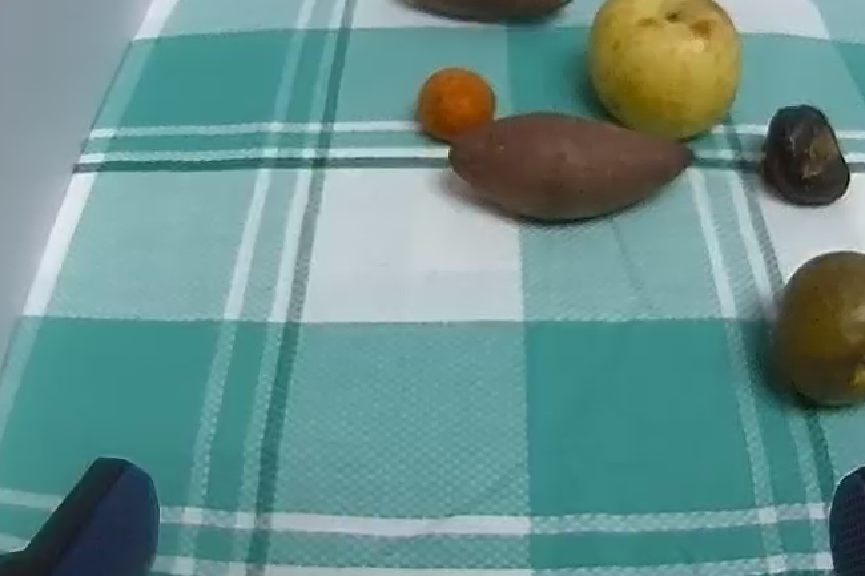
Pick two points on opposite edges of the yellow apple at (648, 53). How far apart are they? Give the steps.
Actual span: about 6.2 cm
Edges: (589, 39), (739, 76)
Apparent span = sqrt((739 - 589)^2 + (76 - 39)^2) = 154 px
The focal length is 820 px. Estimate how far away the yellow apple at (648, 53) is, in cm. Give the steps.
Distance = focal length * actual span / apparent span = 820 * 6.2 / 154 = 33.0 cm
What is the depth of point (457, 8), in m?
0.390
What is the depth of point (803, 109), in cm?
31.0
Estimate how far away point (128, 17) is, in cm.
38.3
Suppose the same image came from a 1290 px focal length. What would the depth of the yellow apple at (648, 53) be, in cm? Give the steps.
Distance = focal length * actual span / apparent span = 1290 * 6.2 / 154 = 51.9 cm
